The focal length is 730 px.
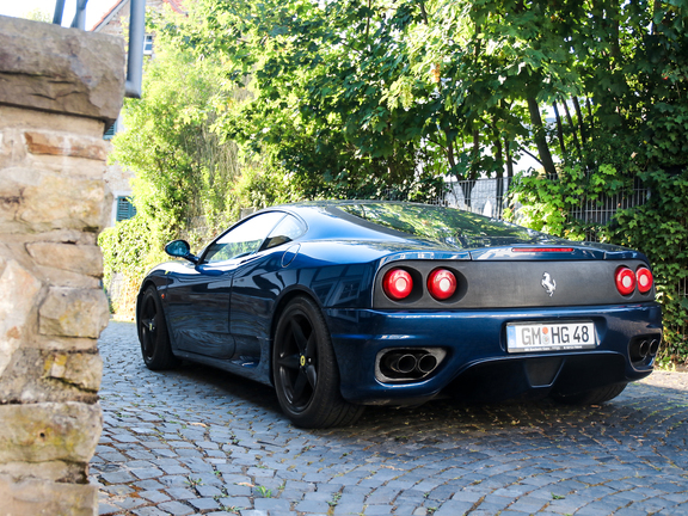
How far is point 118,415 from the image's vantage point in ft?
13.6

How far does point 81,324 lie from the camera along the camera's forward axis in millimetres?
2156

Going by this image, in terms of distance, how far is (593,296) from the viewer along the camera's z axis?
3.73 metres

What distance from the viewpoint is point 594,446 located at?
3619 millimetres

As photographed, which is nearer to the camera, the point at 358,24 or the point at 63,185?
the point at 63,185

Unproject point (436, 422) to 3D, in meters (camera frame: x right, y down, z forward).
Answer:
(0.52, 0.92, 4.08)

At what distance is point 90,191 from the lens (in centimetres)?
220

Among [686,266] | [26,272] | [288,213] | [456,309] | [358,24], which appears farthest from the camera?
[358,24]

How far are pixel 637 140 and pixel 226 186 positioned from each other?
933cm

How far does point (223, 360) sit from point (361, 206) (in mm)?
1377

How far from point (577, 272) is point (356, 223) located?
1225mm

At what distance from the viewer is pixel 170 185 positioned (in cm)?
1681

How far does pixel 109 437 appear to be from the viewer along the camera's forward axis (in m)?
3.55

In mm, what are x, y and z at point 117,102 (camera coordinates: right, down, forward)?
(-687, -473, 2233)

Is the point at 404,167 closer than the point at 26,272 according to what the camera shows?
No

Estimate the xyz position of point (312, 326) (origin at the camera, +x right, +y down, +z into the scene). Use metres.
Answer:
(-0.16, 0.35, 3.77)

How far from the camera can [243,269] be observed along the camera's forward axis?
4.62 metres

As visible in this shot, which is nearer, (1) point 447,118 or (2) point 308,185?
(1) point 447,118

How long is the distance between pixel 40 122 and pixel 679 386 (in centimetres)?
525

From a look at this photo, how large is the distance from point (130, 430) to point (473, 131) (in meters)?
7.07

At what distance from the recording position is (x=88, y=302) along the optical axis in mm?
2166

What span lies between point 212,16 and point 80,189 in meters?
10.8

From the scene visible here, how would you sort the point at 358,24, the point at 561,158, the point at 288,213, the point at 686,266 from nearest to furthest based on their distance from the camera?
the point at 288,213 → the point at 686,266 → the point at 561,158 → the point at 358,24
